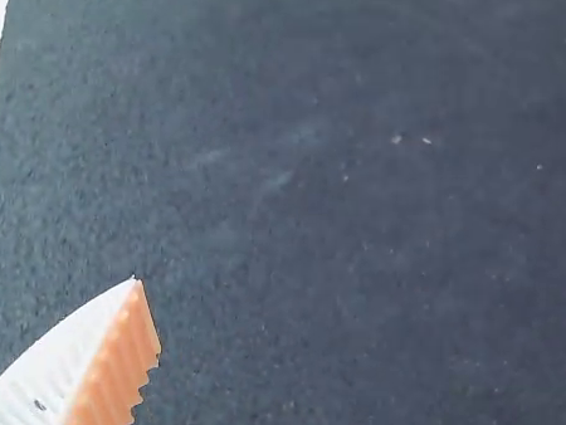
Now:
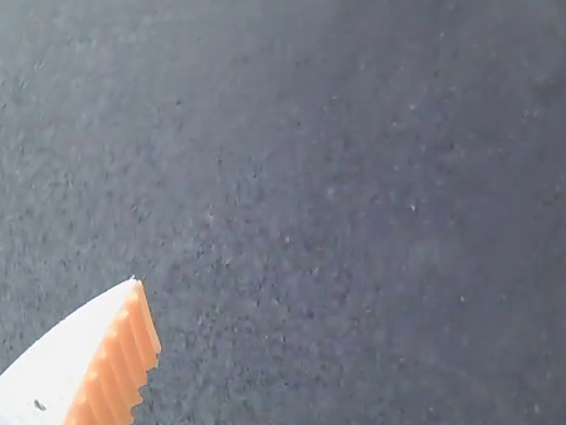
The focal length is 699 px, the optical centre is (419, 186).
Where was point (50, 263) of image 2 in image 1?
[125, 4]
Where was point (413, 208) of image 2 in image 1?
out of view
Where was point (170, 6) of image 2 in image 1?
out of view
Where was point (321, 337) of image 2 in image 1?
[334, 9]
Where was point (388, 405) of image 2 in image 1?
[380, 40]
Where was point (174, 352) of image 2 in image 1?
[228, 32]
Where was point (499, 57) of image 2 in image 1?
out of view
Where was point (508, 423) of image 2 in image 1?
[461, 45]
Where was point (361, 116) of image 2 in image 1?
out of view
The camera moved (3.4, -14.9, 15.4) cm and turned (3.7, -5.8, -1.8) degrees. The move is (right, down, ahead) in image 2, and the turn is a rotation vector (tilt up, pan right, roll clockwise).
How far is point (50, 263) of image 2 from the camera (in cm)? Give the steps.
In image 1: (125, 4)
Lens distortion: too large to triangulate
Depth ≈ 32.0 cm
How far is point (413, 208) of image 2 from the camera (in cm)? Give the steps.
In image 1: out of view, so can't triangulate
Depth ≈ 31.0 cm
